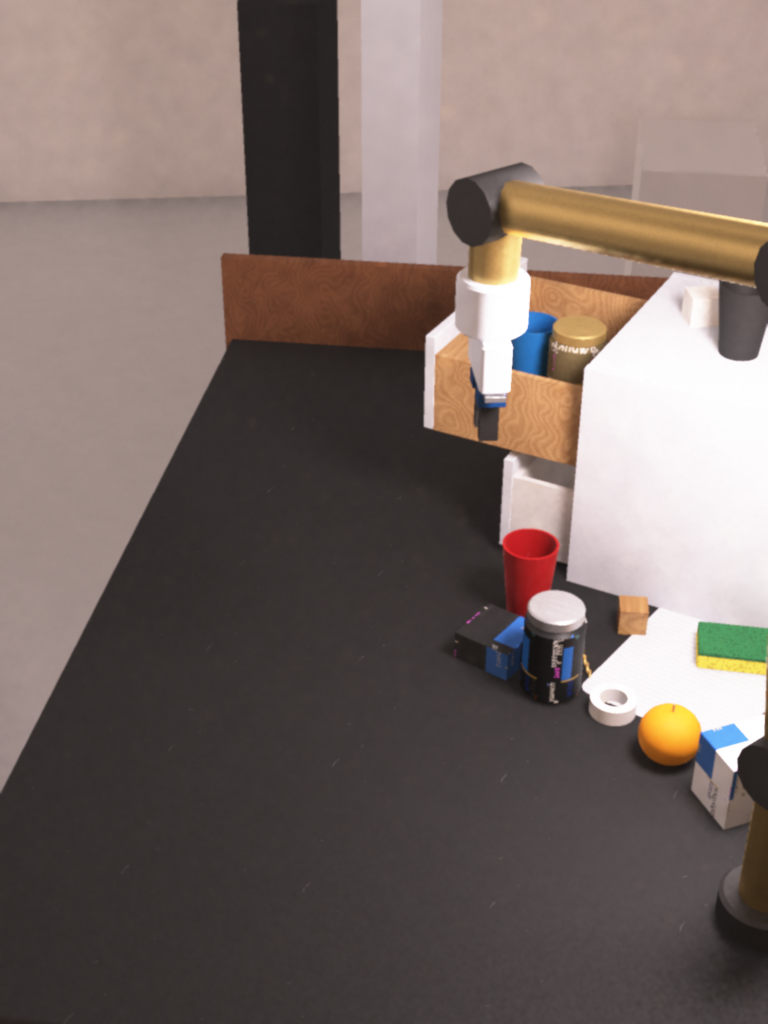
the cup at [740, 322] z distance from camera = 1.67m
Euclidean distance the cup at [740, 322] to pixel [657, 510] = 0.24m
range to the block at [701, 306] = 1.76m
lens-to-box at [492, 641] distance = 1.68m
pixel [753, 907] z-depth = 1.34m
depth of the cube at [632, 615] = 1.73m
sensor-to-pixel [194, 203] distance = 4.75m
